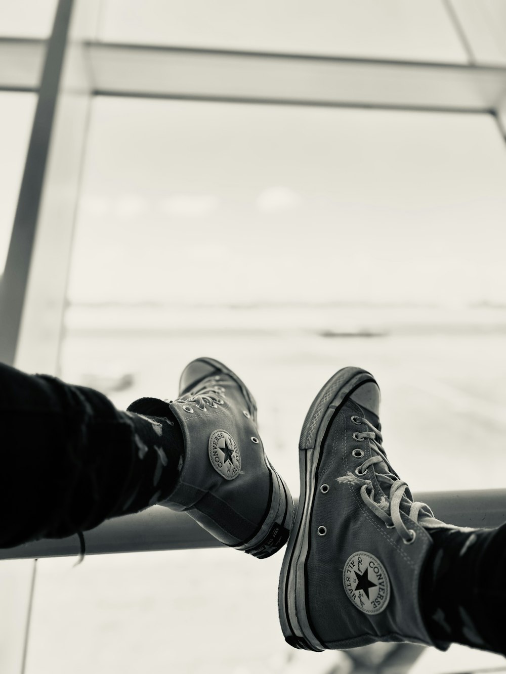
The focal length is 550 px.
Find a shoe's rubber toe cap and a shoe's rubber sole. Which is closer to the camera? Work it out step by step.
Shoe's rubber toe cap: at (196, 373), depth ≈ 70.8 cm
Shoe's rubber sole: at (306, 499), depth ≈ 52.3 cm
Compare the depths: 52.3 < 70.8
Closer to the camera: shoe's rubber sole
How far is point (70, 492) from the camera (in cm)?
38.0
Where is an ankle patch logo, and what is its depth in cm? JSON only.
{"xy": [366, 582], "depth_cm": 45.5}
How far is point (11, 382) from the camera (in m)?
0.38
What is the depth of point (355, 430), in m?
0.59
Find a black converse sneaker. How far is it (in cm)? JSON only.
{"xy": [353, 531], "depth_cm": 49.1}
